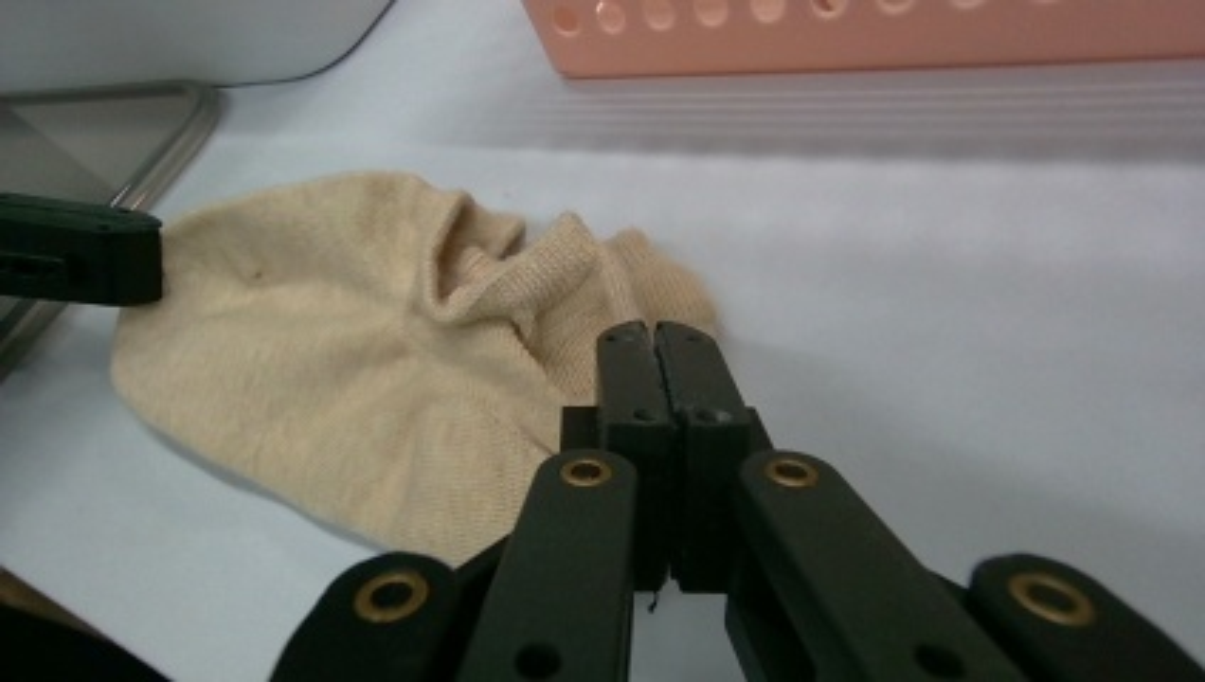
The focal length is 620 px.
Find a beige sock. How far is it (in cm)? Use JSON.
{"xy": [356, 353], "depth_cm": 15.1}
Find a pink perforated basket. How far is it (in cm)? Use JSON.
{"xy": [603, 35], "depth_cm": 18.1}
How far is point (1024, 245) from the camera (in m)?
0.12
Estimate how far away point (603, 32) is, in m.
0.18
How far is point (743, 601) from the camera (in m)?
0.07
